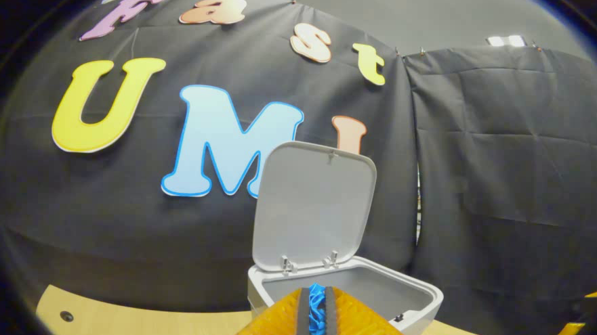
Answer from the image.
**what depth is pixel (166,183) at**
0.450 m

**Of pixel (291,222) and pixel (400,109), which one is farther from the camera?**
Pixel (400,109)

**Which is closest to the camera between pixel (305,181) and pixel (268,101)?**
Pixel (305,181)

